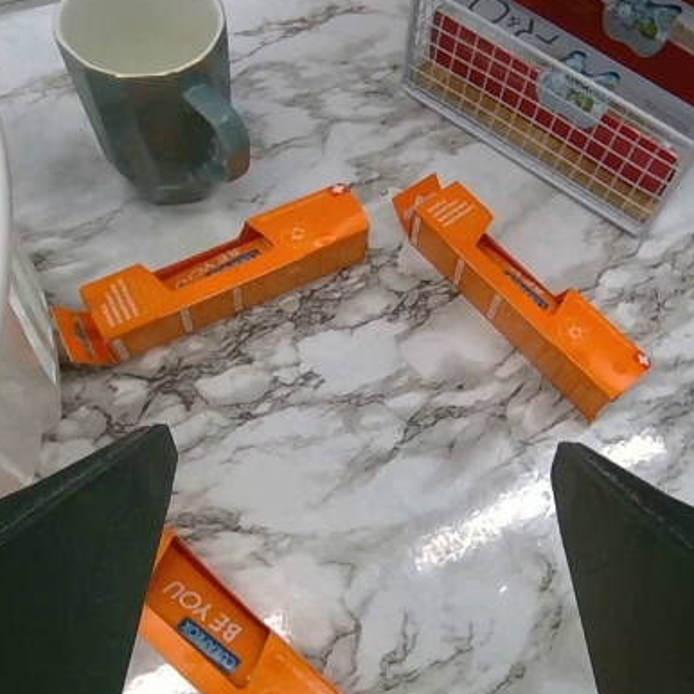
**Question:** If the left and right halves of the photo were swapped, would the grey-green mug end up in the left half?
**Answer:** No

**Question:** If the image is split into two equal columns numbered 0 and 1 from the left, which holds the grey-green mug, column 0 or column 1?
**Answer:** Column 0

